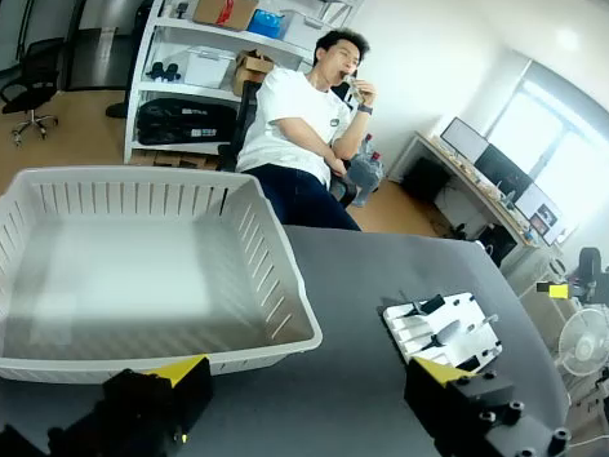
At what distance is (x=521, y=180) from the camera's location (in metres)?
1.994

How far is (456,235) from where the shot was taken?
9.303 feet

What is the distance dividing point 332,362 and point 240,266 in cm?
16.3

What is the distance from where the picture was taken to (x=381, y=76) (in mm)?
2221

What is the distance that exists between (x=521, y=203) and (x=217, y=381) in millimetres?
2825

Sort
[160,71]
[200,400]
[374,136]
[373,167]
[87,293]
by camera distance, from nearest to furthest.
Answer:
[200,400] < [87,293] < [160,71] < [373,167] < [374,136]

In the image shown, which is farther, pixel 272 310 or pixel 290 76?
pixel 290 76

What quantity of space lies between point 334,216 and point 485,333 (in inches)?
25.03

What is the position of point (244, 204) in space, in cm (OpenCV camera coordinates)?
(-8.1, -3.3, 36.0)

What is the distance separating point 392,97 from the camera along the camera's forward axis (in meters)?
2.416

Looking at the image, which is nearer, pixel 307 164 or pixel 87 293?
pixel 87 293

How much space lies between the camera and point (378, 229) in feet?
7.064

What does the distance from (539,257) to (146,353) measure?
9.828 ft

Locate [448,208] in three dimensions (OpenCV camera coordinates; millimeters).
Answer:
(1780, -289, 3042)

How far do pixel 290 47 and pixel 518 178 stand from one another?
2317 mm

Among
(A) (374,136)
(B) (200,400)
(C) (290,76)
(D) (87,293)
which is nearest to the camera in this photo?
(B) (200,400)

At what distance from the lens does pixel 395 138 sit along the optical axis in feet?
9.213

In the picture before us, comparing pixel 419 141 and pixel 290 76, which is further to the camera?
pixel 419 141

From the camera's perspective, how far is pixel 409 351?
0.327 meters

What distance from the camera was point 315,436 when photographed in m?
0.204

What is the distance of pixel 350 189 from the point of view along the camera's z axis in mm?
1122

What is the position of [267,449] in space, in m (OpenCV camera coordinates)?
(-0.034, 0.194, 0.180)

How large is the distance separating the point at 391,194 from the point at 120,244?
9.430 ft
